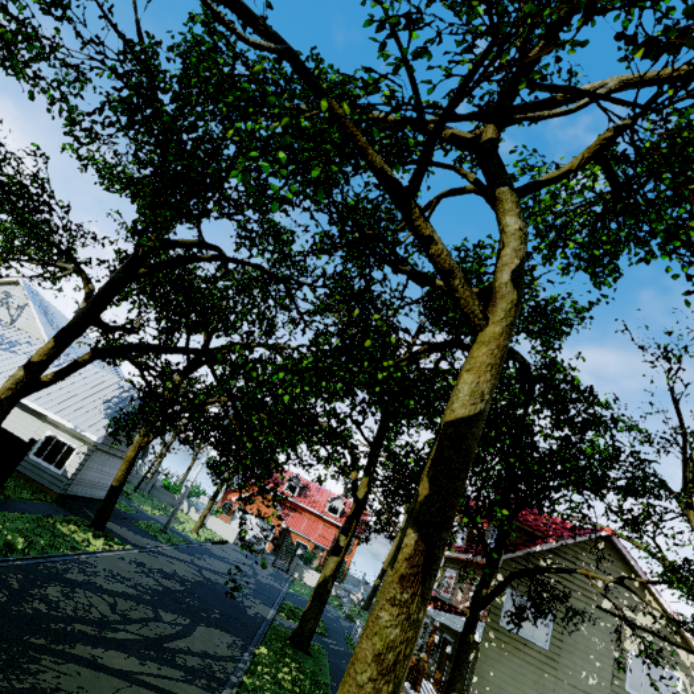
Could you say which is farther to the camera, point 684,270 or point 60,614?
point 60,614

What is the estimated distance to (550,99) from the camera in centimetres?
1074

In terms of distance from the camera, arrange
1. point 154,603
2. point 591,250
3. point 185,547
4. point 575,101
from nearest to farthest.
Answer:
point 575,101, point 591,250, point 154,603, point 185,547

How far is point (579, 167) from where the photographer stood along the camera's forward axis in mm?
8715

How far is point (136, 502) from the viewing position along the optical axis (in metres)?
32.2

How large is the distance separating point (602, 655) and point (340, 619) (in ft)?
55.7

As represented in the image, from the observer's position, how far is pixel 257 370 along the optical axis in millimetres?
10705

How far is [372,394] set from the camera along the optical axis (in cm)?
1154

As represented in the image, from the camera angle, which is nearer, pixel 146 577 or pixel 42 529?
pixel 42 529

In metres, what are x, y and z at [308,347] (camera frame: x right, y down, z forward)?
(-1.67, -0.08, 17.86)

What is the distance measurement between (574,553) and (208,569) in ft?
60.8

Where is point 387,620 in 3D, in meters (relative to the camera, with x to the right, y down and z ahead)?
(0.47, 3.26, 5.38)

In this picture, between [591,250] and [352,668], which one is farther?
[591,250]

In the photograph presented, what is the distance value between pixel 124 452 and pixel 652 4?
27455mm

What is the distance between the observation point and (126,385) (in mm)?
25035

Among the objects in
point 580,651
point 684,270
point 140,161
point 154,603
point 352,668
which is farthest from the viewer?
point 580,651

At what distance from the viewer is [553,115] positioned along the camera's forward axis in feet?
32.7

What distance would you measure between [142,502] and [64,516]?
15822 mm

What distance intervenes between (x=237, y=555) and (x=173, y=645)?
24687 millimetres

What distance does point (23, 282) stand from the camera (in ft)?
89.2

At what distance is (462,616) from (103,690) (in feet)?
48.0

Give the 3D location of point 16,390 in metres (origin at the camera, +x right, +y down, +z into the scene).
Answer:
(-8.52, 1.09, 10.48)

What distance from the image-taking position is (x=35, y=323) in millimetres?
26329
